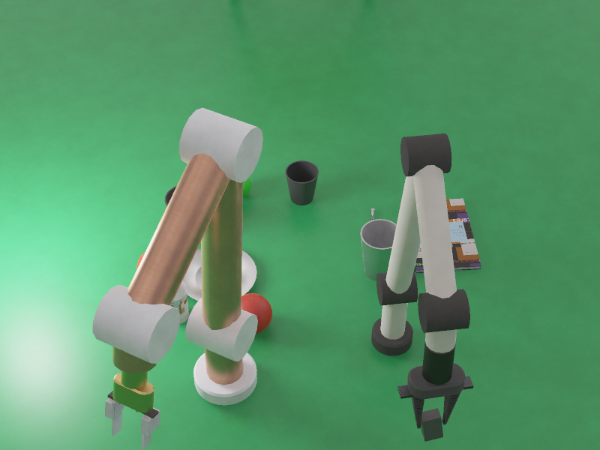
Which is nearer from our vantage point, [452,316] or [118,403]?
[452,316]

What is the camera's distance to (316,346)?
2212mm

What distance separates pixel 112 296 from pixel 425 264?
0.490 meters

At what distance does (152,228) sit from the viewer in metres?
2.442

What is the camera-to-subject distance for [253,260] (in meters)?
2.354

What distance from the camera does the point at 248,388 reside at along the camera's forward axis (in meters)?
2.103

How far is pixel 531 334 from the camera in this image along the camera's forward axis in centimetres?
223.3

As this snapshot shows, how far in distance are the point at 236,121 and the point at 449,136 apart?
1.036m

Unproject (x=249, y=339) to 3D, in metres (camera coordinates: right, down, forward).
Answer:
(-0.094, 0.213, 2.040)

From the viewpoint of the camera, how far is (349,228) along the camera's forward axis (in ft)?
8.017

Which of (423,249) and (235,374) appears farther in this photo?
(235,374)

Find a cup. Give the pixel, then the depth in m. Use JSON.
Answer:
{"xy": [376, 246], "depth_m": 2.347}

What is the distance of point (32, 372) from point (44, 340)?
0.080 m

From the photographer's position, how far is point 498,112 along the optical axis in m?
2.724

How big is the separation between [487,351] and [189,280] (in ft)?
2.094

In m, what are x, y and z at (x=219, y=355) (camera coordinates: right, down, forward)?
(-0.150, 0.244, 2.038)

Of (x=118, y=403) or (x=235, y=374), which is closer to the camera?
(x=118, y=403)

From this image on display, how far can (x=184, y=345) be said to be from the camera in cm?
221.3
